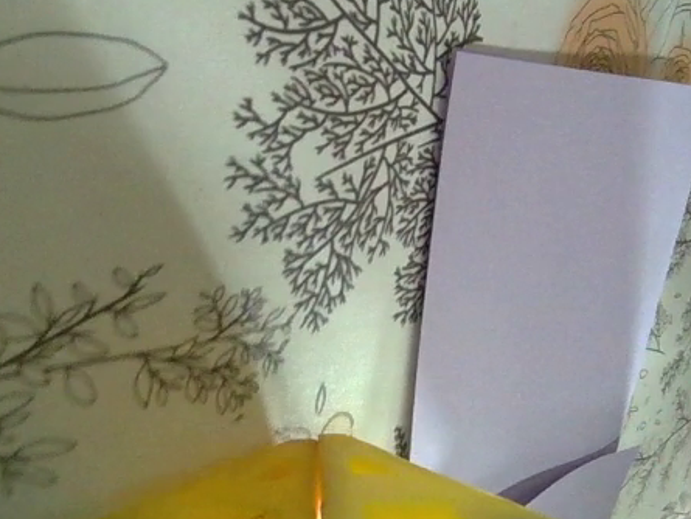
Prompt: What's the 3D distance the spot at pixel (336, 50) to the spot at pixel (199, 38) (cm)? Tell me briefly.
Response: approx 2.1 centimetres

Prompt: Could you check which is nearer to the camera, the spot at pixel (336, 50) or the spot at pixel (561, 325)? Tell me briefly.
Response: The spot at pixel (336, 50) sits closer.

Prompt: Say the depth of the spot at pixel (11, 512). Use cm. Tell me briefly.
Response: Around 6.5 centimetres.

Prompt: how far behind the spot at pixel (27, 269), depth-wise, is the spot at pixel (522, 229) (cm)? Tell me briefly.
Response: 6.3 centimetres.

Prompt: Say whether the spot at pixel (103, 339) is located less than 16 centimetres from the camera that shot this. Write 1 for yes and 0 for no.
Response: 1

